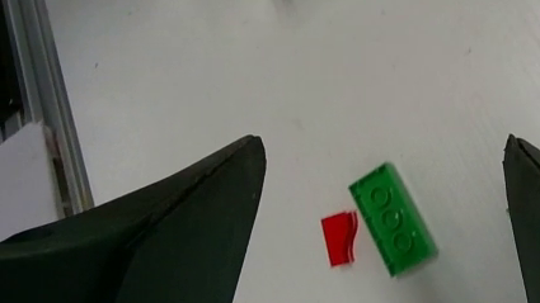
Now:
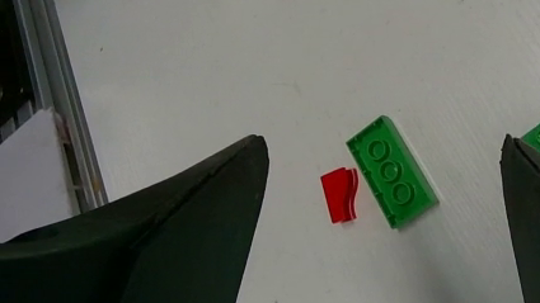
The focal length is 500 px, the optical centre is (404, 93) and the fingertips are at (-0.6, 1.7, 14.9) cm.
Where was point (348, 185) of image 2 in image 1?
[347, 229]
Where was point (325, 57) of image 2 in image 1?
[329, 96]
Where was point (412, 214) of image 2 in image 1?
[411, 264]
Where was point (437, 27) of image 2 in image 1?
[444, 75]
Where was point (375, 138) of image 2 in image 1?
[377, 184]
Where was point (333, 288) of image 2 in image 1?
out of view
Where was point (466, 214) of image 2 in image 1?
[465, 266]
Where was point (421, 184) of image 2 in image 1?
[421, 233]
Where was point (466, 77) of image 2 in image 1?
[471, 129]
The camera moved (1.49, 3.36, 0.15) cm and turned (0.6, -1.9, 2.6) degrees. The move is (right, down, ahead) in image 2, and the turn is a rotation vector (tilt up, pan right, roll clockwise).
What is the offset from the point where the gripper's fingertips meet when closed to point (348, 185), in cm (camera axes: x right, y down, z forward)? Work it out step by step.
Match in image 1: (347, 229)
Lens distortion: small
Corrected for the turn = (347, 229) rotated by (-0.6, 1.9, -2.6) degrees = (370, 236)
Disparity in y = 236 - 185 = 51 px
Pixels from centre = 236 - 93 = 143 px
Depth = (focal length · move down - pixels from centre · move ahead) / disparity = (500 · 3.36 - 143 · 0.15) / 51 = (1680 - 21.45) / 51 = 1658.55 / 51 = 32.5 cm
Right of the camera = (x - centre x) · depth / focal length = (348 - 404) · 32.5 / 500 = -3.6 cm
Down from the camera = (y - centre y) · depth / focal length = (185 - 93) · 32.5 / 500 = 6.0 cm
From the fingertips = (right, down, depth) - fingertips = (-3.6, 6.0, 32.5) - (-0.6, 1.7, 14.9) = (-3.0, 4.3, 17.6) cm
Between the fingers? no
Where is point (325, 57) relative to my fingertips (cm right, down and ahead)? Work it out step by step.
Match in image 1: (329, 96)
Lens distortion: small
Corrected for the turn = (329, 96) rotated by (-0.6, 1.9, -2.6) degrees = (346, 104)
Disparity in y = 104 - 57 = 47 px
Pixels from centre = 104 - 93 = 11 px
Depth = (focal length · move down - pixels from centre · move ahead) / disparity = (500 · 3.36 - 11 · 0.15) / 47 = (1680 - 1.65) / 47 = 1678.35 / 47 = 35.7 cm
Right of the camera = (x - centre x) · depth / focal length = (325 - 404) · 35.7 / 500 = -5.6 cm
Down from the camera = (y - centre y) · depth / focal length = (57 - 93) · 35.7 / 500 = -2.6 cm
From the fingertips = (right, down, depth) - fingertips = (-5.6, -2.6, 35.7) - (-0.6, 1.7, 14.9) = (-5.0, -4.3, 20.8) cm
Between the fingers? no
